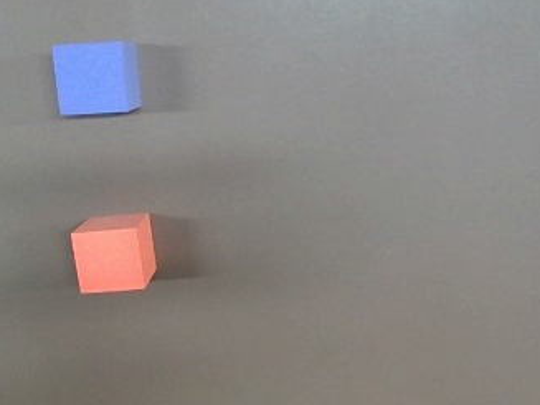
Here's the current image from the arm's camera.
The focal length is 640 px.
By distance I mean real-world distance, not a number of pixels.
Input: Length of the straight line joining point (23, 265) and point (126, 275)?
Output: The segment joining point (23, 265) and point (126, 275) has a length of 0.134 metres.
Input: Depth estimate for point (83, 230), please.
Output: Along the camera's viewing axis, point (83, 230) is 0.603 metres out.
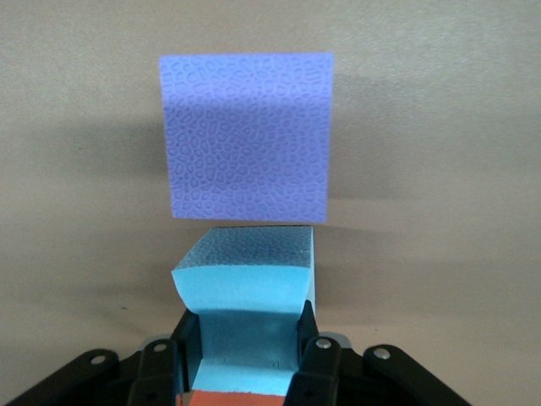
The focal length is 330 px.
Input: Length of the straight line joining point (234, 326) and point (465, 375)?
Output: The segment joining point (234, 326) and point (465, 375) has a length of 0.160 metres.
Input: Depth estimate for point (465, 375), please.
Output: Along the camera's viewing axis, point (465, 375) is 0.201 metres out.
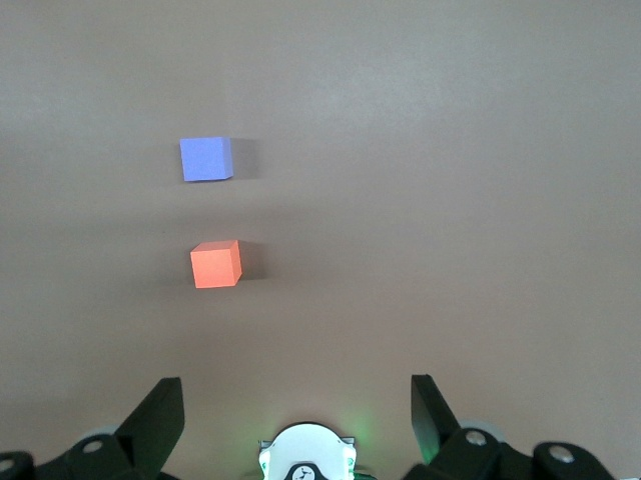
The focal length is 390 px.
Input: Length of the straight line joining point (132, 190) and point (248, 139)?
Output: The segment joining point (132, 190) and point (248, 139) has a length of 0.208 metres.
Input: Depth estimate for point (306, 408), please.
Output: Along the camera's viewing axis, point (306, 408) is 0.733 metres out.
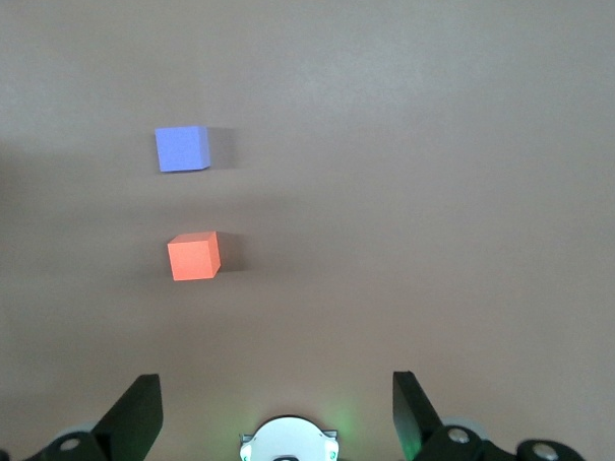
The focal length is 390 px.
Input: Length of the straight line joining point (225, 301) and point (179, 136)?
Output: The segment joining point (225, 301) and point (179, 136) has a length of 0.286 metres.
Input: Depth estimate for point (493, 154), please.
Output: Along the camera's viewing axis, point (493, 154) is 0.617 metres out.
